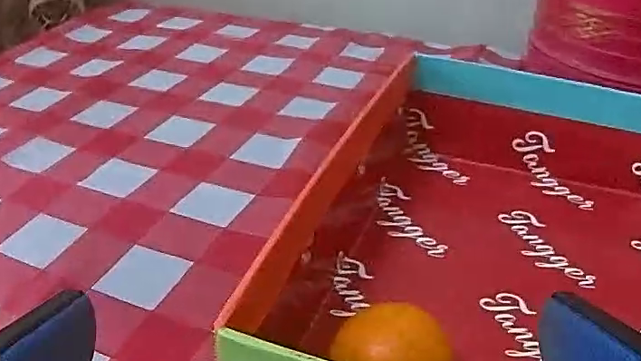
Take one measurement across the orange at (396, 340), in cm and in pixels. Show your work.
True size ≈ 3.5 cm
Edge pixels: (341, 326), (450, 354)
Size in pixels = √((450 - 341)² + (354 - 326)²) = 113 px
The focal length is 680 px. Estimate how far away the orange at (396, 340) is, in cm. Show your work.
Distance from the camera = focal length · true size / size in pixels = 680 · 3.5 / 113 = 21.1 cm
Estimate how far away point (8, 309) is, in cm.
24.0
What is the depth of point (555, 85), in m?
0.343
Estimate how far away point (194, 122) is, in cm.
40.4
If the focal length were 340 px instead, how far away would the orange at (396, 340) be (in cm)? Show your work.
Distance from the camera = focal length · true size / size in pixels = 340 · 3.5 / 113 = 10.5 cm
